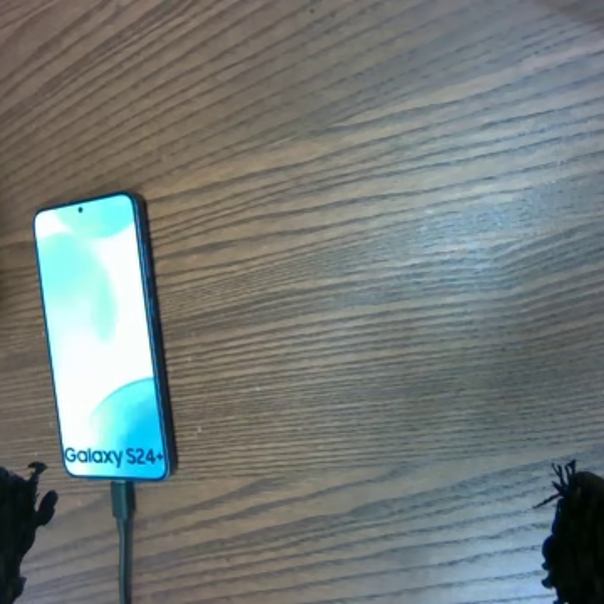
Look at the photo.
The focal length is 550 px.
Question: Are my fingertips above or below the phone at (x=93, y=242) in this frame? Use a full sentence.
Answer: In the frame, the fingertips are below the phone at (x=93, y=242).

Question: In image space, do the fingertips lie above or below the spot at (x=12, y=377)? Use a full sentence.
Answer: In the 2D image, the fingertips are below the spot at (x=12, y=377).

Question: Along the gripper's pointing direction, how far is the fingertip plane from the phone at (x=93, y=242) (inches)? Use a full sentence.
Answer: The forward offset of the phone at (x=93, y=242) from the gripper's fingertips along the tool axis is 8.3in.

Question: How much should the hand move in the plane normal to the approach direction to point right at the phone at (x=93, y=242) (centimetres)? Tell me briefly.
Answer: It's 11.4cm left and 2.4cm down.

